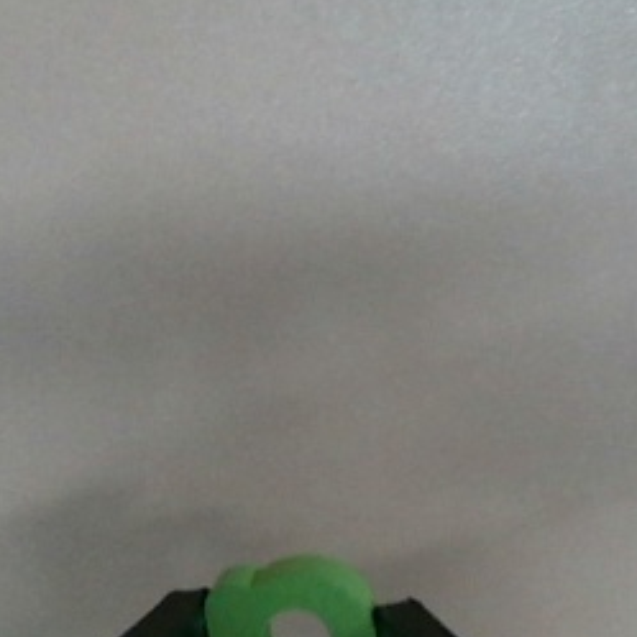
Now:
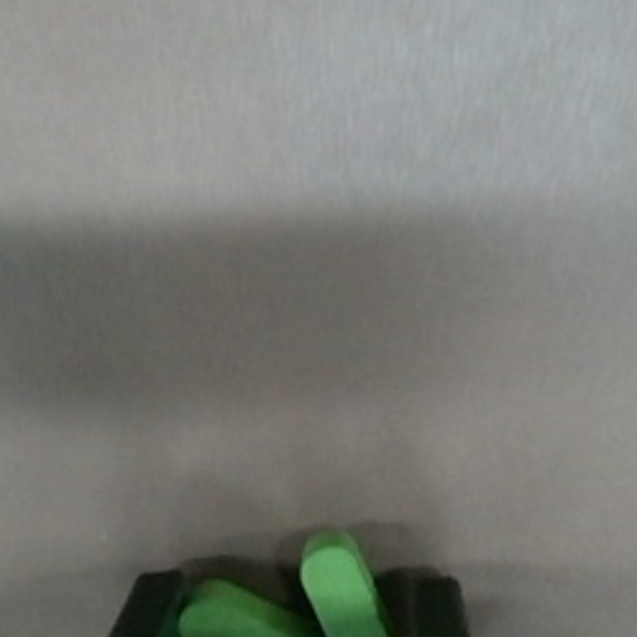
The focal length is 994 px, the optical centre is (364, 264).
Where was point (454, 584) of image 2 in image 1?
on the gripper
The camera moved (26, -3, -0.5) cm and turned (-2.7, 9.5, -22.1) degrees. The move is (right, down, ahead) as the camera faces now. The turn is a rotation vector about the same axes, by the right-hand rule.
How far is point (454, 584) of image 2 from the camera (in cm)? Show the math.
Same point in image 1: it moves with the camera, so can't triangulate
Depth ≈ 15.3 cm
